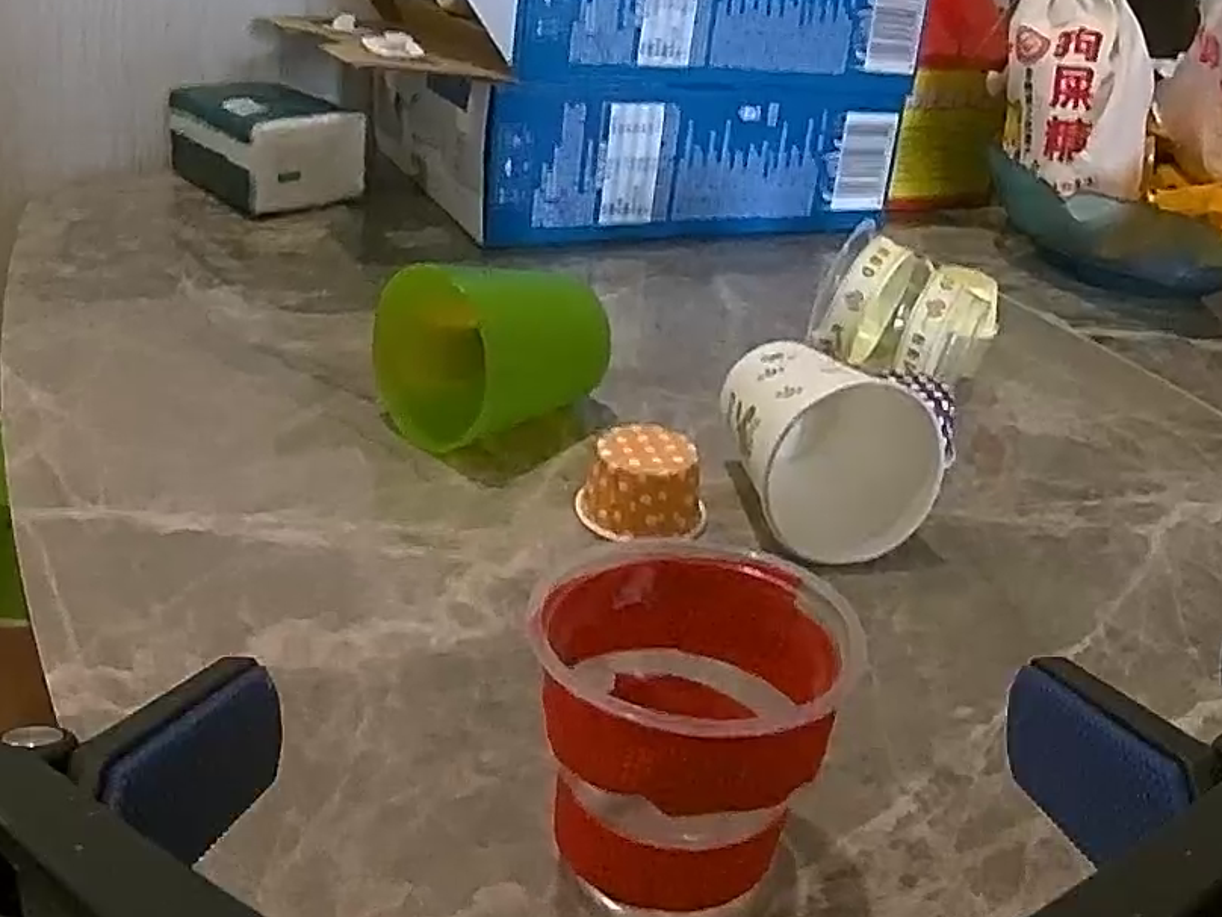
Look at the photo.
Report the point-to-point distance between the orange dotted cup near column 645, row 472 and the red cup near column 704, row 671. Reply in plain English. Around 13.3cm, point to point.
Would the red cup near column 704, row 671 make it through a 10cm-wide passage? Yes
Does the green cup near column 477, row 350 measure wider than 2.8cm across? Yes
Taking depth into account, what's the distance between the white paper cup near column 838, row 445 and the green cup near column 477, row 350? Reply in plain English. Estimated: 15.3cm.
What's the physical length of the red cup near column 704, row 671? Reply in plain English. It measures roughly 8.6cm.
Can you tell me which is farther away, the white paper cup near column 838, row 445 or the red cup near column 704, row 671? Reply in plain English. It's the white paper cup.
The green cup near column 477, row 350 — how long is it? Reply in plain English. It measures roughly 9.5cm.
